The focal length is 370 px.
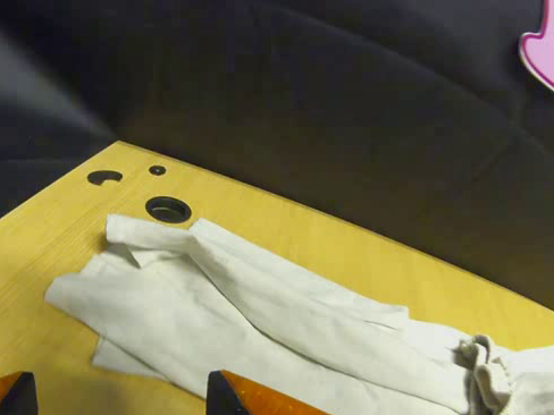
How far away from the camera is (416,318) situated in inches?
15.84

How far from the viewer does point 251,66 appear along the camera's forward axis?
1.241ft

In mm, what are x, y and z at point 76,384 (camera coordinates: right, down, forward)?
(-120, 137, 186)

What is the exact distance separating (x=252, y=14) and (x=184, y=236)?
262mm

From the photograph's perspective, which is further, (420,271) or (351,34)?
(420,271)

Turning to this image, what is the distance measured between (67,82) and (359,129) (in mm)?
387

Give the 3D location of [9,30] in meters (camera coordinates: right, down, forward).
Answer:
(-0.323, -0.285, 0.333)

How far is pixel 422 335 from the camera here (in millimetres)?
357

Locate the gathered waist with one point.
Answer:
(508, 383)

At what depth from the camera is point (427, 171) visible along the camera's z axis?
1.431 ft

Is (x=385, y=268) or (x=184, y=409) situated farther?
(x=385, y=268)

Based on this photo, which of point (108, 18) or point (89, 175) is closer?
point (108, 18)

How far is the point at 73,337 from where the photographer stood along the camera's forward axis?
21.7 cm

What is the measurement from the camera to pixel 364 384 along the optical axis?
268 mm

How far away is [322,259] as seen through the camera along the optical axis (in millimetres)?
437

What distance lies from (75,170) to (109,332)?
28.1cm

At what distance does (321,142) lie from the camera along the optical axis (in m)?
0.440

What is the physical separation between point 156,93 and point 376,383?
0.434m
